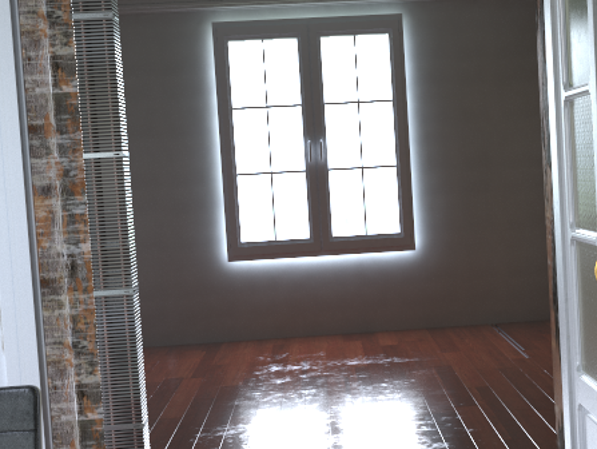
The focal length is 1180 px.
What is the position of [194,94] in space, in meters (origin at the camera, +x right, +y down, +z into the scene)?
(-0.86, -1.09, 10.05)

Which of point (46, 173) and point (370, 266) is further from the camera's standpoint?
point (370, 266)

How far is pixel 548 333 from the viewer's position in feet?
30.5

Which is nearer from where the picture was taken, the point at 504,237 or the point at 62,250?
the point at 62,250

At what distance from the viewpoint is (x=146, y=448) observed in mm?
3550

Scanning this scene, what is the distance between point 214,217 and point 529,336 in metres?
2.83

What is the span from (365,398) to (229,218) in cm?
316

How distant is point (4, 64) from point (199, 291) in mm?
6709

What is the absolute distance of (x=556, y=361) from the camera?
4.05 meters

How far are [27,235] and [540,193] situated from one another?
7.13 m

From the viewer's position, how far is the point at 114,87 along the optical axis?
3506 millimetres

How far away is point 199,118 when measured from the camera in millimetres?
10061

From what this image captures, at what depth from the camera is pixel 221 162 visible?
10075 millimetres

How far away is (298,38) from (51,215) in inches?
260

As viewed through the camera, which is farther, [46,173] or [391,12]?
[391,12]

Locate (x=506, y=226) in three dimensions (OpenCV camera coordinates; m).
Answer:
(1.79, 0.02, 10.06)

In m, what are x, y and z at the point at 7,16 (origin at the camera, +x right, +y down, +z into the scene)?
(-0.83, -0.59, 3.49)

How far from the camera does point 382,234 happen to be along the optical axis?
9.97m

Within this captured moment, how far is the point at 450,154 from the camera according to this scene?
10.0 meters

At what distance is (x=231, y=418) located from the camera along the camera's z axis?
6.90 meters

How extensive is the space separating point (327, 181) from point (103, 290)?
653 centimetres
